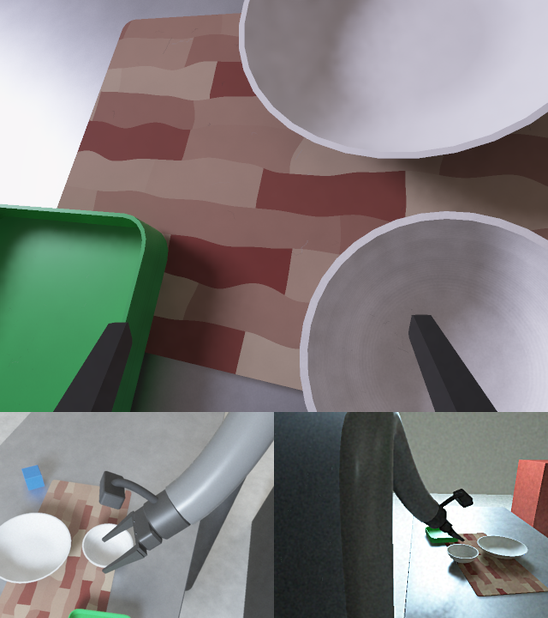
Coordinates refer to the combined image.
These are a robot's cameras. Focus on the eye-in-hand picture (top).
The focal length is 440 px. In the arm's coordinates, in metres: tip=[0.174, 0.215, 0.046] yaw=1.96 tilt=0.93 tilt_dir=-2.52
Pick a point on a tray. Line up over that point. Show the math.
Tray: at (71, 298)
Spot straight below the gripper: (305, 339)
Offset right in the image ≈ -0.132 m
Offset up in the image ≈ 0.028 m
Image right, in the arm's axes = (cos(yaw), sin(yaw)) = (cos(1.96), sin(1.96)) = (-0.379, 0.925)
Image up, in the arm's axes = (-sin(yaw), cos(yaw)) = (-0.925, -0.379)
Move = offset right × image right + offset up × image up = -0.132 × (-0.379, 0.925) + 0.028 × (-0.925, -0.379) = (0.024, -0.133) m
New position = tip + move = (0.174, 0.215) + (0.024, -0.133) = (0.198, 0.082) m
Distance to move = √(0.024² + (-0.133)²) = 0.135 m
Lined up before the move (within 0.02 m)? 0.135 ≥ 0.02, so no
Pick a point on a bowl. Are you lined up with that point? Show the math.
Bowl: at (444, 281)
Spot straight below the gripper: (305, 339)
Offset right in the image ≈ 0.053 m
Offset up in the image ≈ 0.021 m
Image right, in the arm's axes = (cos(yaw), sin(yaw)) = (cos(1.96), sin(1.96)) = (-0.379, 0.925)
Image up, in the arm's axes = (-sin(yaw), cos(yaw)) = (-0.925, -0.379)
Move = offset right × image right + offset up × image up = 0.053 × (-0.379, 0.925) + 0.021 × (-0.925, -0.379) = (-0.040, 0.041) m
New position = tip + move = (0.174, 0.215) + (-0.040, 0.041) = (0.134, 0.256) m
Distance to move = √((-0.040)² + 0.041²) = 0.057 m
Lined up (within 0.02 m)? 0.057 ≥ 0.02, so no
